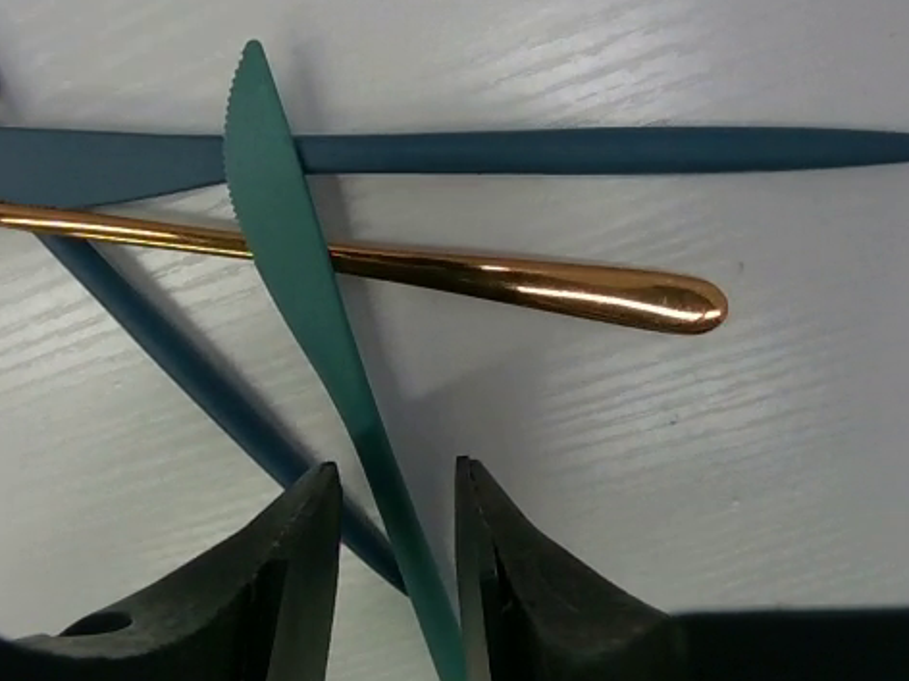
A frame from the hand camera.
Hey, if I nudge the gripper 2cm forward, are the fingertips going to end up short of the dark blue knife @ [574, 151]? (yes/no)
yes

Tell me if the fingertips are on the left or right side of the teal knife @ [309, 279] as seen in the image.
right

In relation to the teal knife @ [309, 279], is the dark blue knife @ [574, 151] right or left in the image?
right

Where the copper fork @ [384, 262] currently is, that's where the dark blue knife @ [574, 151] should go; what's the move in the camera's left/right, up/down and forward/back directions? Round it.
left: 4cm; down: 2cm; forward: 1cm

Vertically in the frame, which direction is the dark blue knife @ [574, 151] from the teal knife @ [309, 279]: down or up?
up

